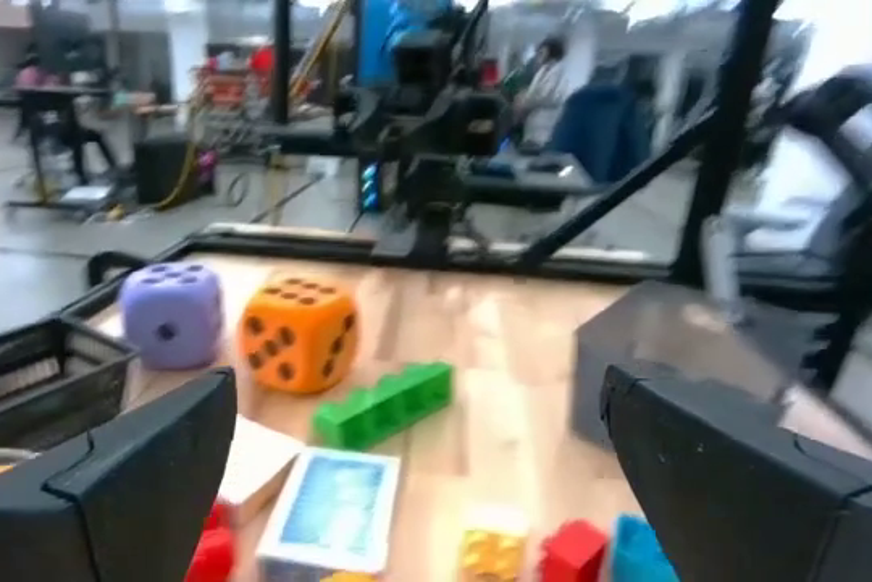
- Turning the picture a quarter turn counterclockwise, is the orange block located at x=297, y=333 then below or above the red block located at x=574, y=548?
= below
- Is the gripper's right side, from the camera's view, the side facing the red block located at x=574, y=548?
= yes
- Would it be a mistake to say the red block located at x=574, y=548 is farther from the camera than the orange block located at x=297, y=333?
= yes
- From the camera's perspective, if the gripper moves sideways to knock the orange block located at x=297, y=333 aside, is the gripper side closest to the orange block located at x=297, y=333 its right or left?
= left
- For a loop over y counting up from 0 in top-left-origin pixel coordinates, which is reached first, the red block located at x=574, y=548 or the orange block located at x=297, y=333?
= the orange block
